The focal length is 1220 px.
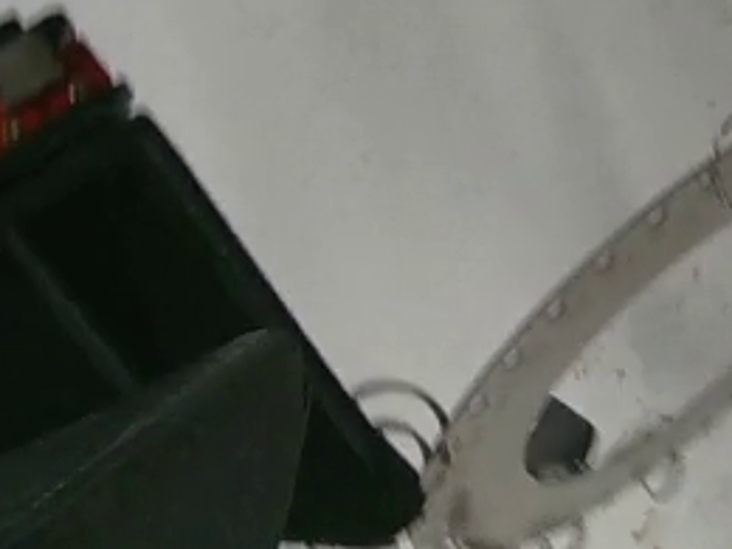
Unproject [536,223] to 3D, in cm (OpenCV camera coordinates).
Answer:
(6.2, -1.8, 43.7)

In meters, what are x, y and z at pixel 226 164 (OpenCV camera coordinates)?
(-0.058, -0.049, 0.566)

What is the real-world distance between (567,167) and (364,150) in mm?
103

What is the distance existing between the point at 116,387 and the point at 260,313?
0.075 feet

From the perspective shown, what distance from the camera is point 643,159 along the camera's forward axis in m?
0.400

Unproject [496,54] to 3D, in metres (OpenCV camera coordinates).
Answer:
(0.048, -0.080, 0.444)

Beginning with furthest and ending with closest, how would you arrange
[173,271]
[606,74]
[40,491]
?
[606,74], [173,271], [40,491]

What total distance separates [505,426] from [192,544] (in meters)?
0.109

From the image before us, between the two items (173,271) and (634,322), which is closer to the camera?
(173,271)

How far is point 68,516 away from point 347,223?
1.360 ft

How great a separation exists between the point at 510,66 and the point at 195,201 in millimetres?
270

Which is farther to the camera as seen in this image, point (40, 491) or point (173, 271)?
point (173, 271)

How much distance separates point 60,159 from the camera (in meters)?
0.179

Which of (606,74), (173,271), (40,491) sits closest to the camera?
(40,491)

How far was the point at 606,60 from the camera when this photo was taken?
408 millimetres

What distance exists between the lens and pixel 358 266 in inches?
19.99

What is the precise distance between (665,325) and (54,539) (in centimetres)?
32.7

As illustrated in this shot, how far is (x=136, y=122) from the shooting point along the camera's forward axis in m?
0.183

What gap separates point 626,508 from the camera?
1.374ft

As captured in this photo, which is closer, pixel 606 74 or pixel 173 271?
pixel 173 271

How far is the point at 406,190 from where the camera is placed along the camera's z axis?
1.589 ft

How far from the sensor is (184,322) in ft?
0.643

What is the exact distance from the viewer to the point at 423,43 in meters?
0.471
